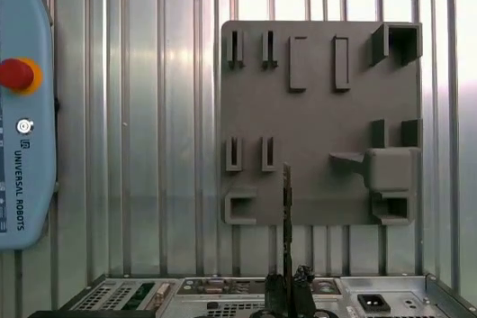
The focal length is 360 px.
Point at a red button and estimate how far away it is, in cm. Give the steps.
Pixel: (15, 76)
Edge pixels: (15, 59), (15, 89)
Size in pixels = 89 - 59 = 30 px
Actual size ≈ 2.9 cm
Distance = focal length · actual size / size in pixels = 360 · 2.9 / 30 = 34.8 cm
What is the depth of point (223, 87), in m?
0.380
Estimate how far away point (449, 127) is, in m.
0.384
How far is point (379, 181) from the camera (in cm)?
24.1
